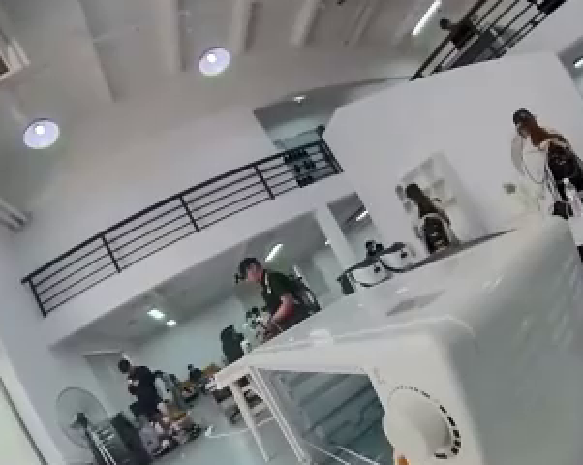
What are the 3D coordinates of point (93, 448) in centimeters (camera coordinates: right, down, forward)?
(-239.9, 239.0, 235.6)

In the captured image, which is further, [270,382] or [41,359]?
[41,359]

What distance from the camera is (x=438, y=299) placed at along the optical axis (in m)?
0.182

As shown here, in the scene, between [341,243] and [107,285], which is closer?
[107,285]

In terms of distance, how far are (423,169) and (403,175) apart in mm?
419

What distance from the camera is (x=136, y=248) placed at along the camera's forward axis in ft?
14.441

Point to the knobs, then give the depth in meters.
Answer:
[419,429], 0.130 meters

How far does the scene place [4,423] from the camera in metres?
1.918

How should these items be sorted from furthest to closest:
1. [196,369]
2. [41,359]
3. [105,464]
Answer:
[196,369] > [41,359] > [105,464]

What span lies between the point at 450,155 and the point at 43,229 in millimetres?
6142

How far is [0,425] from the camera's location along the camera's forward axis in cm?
184.2

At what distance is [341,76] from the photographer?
6.717 metres

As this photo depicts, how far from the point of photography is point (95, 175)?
183.23 inches

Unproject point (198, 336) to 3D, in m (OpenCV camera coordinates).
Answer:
(-2.624, 2.798, 7.562)

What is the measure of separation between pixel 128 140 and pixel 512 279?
594.4 centimetres

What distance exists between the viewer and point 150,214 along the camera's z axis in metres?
4.665

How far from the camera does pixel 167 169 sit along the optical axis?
5.001 m

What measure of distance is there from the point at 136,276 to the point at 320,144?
168.55 inches
